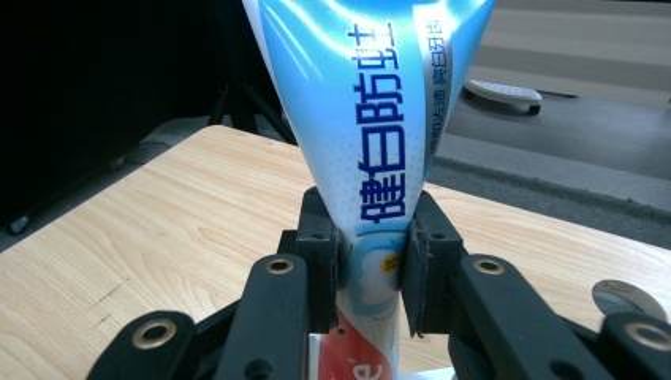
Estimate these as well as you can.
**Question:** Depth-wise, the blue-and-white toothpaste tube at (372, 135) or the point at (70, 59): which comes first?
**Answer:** The blue-and-white toothpaste tube at (372, 135).

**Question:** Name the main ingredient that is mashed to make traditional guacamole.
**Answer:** Avocado

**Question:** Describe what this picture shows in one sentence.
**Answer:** A black two-fingered gripper is squeezing a blue, white and red toothpaste tube with Chinese writing on it above a light wooden table.

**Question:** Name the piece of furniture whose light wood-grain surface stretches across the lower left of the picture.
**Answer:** A table

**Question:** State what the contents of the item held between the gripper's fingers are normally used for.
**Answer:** Cleaning teeth

